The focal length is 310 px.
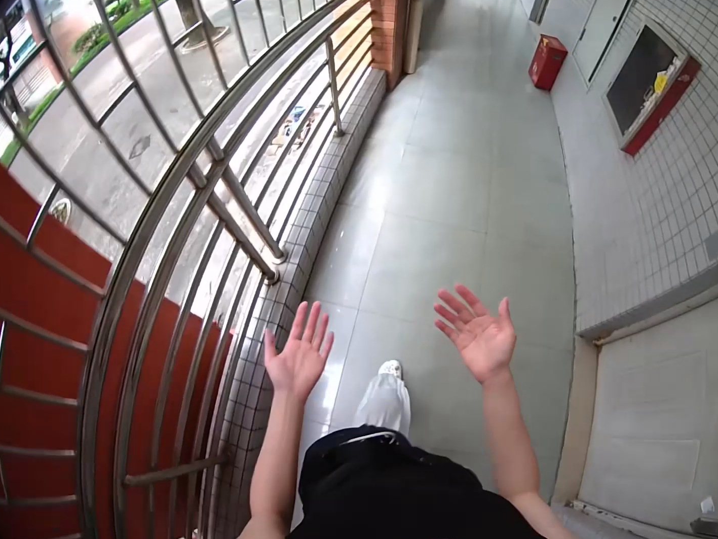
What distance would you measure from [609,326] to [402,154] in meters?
1.600

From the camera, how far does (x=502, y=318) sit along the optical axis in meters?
0.399

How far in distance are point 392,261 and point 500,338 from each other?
129.0cm

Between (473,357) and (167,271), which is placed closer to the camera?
(473,357)

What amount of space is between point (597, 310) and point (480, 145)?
1345 mm

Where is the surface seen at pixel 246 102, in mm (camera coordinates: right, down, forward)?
(-384, -539, 865)

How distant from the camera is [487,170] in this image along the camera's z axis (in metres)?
1.867

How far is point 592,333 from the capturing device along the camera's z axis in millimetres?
1265

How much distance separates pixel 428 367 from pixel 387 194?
40.38 inches

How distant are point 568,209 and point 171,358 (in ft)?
7.261

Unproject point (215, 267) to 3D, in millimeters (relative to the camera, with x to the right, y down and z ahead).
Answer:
(-910, -20, 1819)

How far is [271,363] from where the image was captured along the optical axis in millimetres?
455

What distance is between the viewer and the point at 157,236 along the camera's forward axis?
2.369 metres

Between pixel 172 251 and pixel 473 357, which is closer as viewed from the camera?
pixel 473 357

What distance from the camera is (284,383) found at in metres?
0.438

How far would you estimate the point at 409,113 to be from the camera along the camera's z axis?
2.084 metres

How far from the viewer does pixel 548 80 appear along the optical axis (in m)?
2.075

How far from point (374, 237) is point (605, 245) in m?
1.269

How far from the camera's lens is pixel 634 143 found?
94.6cm

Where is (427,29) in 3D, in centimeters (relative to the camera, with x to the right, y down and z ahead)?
(76.0, -315.7, 311.6)
